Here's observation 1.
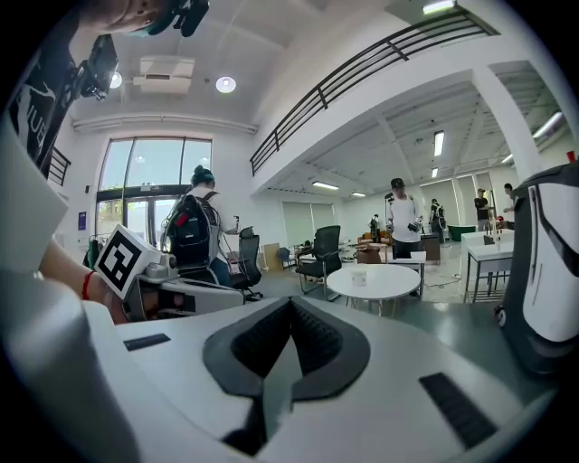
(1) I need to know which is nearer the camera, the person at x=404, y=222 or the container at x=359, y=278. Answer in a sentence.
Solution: It's the container.
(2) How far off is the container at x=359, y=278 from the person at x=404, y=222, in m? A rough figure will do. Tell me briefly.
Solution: Somewhere around 1.6m.
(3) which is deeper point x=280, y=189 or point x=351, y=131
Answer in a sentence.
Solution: The farther one is point x=280, y=189.
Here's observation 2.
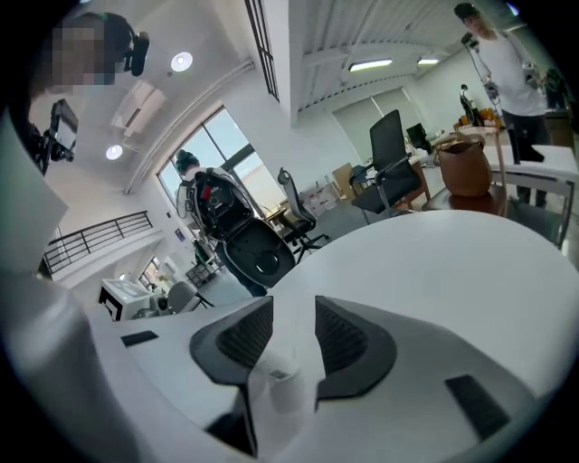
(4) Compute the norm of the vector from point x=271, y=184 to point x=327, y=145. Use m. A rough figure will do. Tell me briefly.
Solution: Roughly 2.0m in a straight line.
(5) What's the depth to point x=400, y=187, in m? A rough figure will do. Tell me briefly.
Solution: Close to 0.8m.
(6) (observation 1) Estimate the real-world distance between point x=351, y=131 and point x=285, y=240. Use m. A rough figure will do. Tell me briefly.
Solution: Just about 3.9m.
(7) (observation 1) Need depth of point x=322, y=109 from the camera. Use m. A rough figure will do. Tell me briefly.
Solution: Estimated at 2.0m.
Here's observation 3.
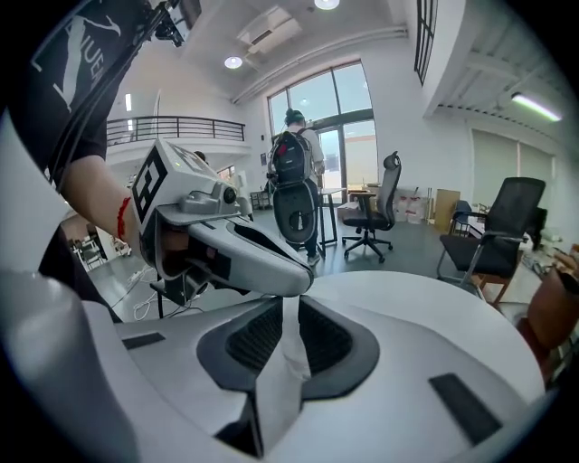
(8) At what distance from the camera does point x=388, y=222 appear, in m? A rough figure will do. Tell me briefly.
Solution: About 1.2m from the camera.
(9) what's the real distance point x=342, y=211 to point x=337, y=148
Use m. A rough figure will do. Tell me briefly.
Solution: Around 2.0m.
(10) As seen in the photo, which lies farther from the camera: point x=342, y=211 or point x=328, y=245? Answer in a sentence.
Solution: That's point x=342, y=211.
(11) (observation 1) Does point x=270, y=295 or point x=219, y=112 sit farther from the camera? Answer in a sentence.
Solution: My answer is point x=219, y=112.
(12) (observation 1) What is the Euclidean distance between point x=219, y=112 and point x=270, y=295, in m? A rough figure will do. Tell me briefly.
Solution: Somewhere around 5.2m.
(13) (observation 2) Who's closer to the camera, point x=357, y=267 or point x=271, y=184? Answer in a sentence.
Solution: Point x=357, y=267 is closer.
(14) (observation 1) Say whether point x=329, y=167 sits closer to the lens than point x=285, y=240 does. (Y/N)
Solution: Y
